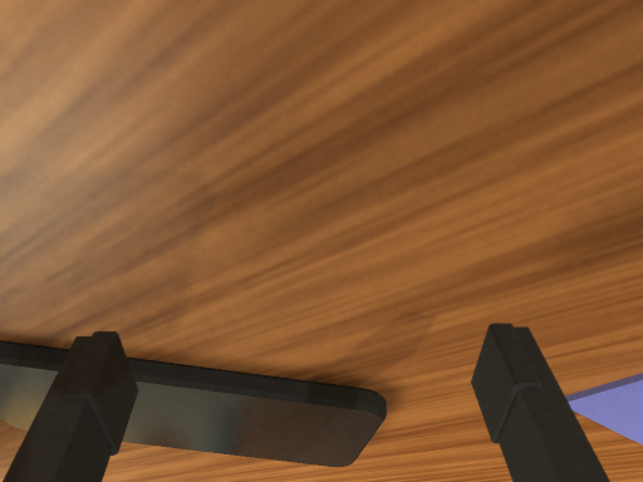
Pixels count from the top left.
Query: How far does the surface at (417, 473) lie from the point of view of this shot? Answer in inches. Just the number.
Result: 9.9
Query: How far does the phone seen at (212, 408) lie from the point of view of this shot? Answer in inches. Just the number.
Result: 7.0
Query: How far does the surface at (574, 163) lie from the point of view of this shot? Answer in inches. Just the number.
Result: 3.5
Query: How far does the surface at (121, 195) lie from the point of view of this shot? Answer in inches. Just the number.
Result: 4.1
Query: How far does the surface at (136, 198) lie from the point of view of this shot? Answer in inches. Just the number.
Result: 4.2
